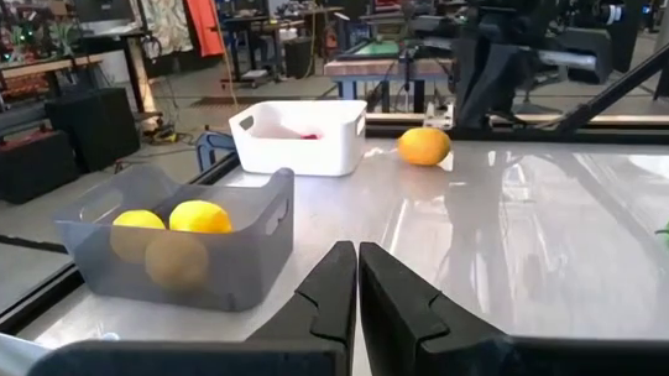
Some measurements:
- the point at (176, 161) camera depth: 126.4 inches.
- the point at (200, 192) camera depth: 17.4 inches.
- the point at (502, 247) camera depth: 15.6 inches.
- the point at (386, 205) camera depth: 19.3 inches.
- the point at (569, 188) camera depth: 19.8 inches.
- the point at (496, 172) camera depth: 22.1 inches.
